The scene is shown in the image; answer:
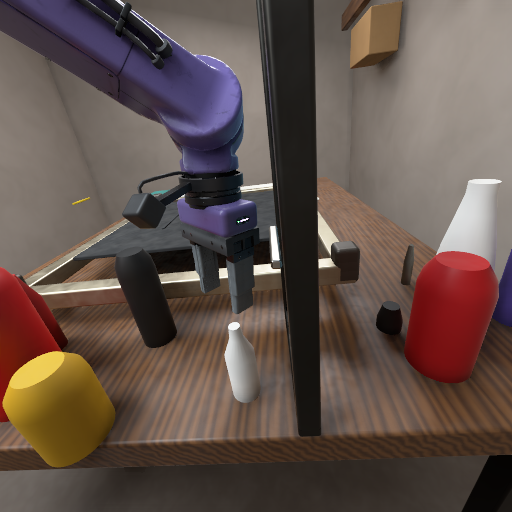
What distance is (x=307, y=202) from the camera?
192 mm

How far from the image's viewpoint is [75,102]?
119.96 inches

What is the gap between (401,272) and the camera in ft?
2.109

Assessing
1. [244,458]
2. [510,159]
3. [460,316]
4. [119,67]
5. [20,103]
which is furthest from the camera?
[20,103]

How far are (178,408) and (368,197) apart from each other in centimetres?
286.2

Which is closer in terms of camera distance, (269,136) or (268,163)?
(269,136)

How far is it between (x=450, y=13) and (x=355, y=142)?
162.1 cm

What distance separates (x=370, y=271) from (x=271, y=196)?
57.3 centimetres

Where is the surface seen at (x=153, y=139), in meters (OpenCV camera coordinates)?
(-1.311, -1.490, 3.201)

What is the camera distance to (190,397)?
0.397 m

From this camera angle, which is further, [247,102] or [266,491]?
[247,102]

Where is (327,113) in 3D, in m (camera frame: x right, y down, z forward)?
(0.863, -1.720, 3.021)

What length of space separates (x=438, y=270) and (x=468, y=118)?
151.0 cm

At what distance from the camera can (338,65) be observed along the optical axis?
2.815m

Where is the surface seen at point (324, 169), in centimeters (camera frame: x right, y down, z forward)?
(90.3, -114.0, 329.9)

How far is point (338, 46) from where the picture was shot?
8.995 feet

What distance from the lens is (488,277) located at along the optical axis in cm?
30.4

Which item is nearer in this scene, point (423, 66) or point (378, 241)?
point (378, 241)

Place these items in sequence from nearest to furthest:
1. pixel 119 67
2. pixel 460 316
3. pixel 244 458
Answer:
pixel 119 67 → pixel 460 316 → pixel 244 458

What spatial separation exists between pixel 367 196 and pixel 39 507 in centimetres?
316.7

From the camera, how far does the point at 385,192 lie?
2.333 meters

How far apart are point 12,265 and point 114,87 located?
9.738 ft

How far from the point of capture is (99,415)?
0.348 metres
